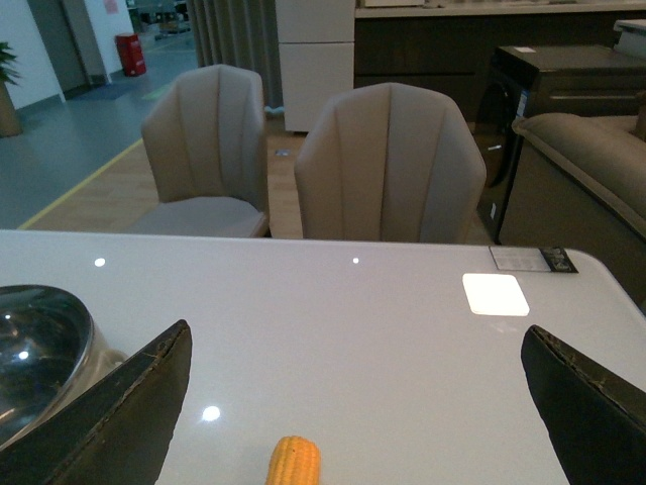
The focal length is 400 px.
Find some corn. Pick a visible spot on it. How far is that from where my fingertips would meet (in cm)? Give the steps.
Where the fingertips would meet: pixel (354, 337), depth ≈ 10.0 cm
Corn: pixel (295, 465), depth ≈ 36.0 cm
Forward = object depth - fingertip depth = 36.0 - 10.0 = 26.0 cm
Right of the fingertips ≈ -3.3 cm
Down from the fingertips ≈ 17.4 cm
Straight-line distance = √(forward² + right² + down²) = √(26.0² + (-3.3)² + 17.4²) = 31.5 cm
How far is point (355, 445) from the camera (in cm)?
44.0
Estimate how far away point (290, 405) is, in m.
0.485
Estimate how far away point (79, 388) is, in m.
0.351
